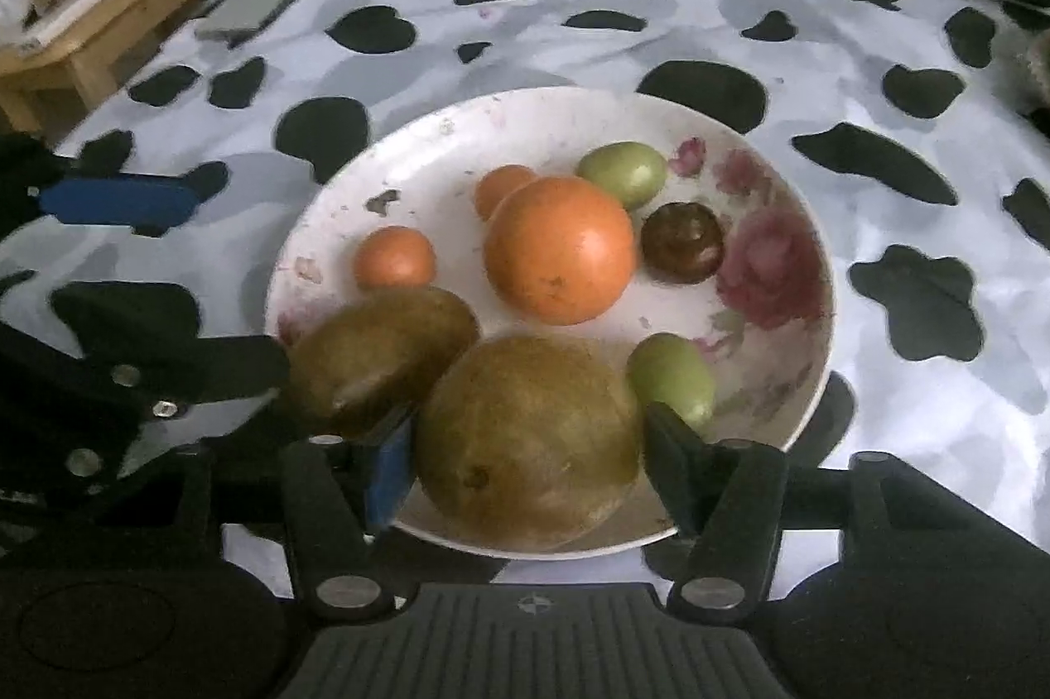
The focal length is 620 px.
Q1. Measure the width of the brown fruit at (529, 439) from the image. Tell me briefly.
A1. About 1.8 inches, judging by the image.

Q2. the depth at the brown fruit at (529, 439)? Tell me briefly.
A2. Depth: 4.4 inches.

